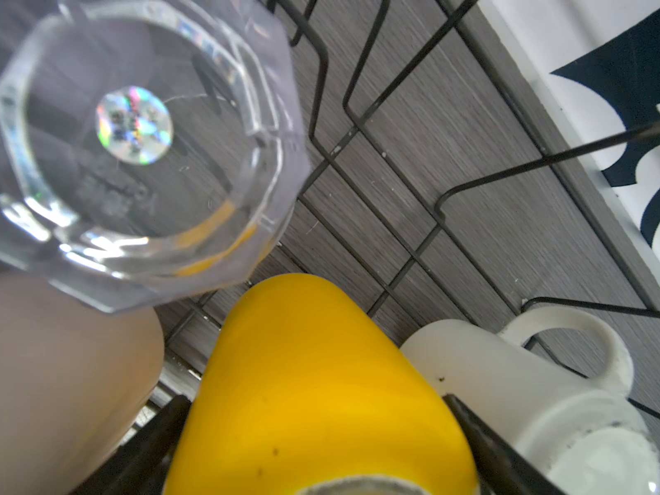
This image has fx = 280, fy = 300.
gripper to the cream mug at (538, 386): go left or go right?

right

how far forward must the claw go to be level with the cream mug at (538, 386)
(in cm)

approximately 1.0 centimeters

